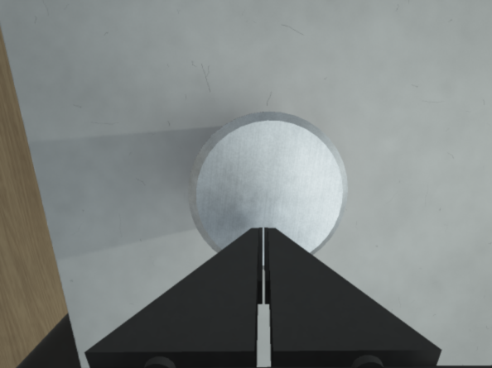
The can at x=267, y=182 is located 2.8 centimeters from the end effector's fingertips.
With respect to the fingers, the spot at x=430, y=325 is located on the right.
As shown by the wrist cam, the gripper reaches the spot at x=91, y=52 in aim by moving up.
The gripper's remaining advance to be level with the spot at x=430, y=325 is 11.5 centimeters.
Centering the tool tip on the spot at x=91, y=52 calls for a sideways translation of 12.2 centimeters left.
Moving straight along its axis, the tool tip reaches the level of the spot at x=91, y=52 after 13.7 centimeters.
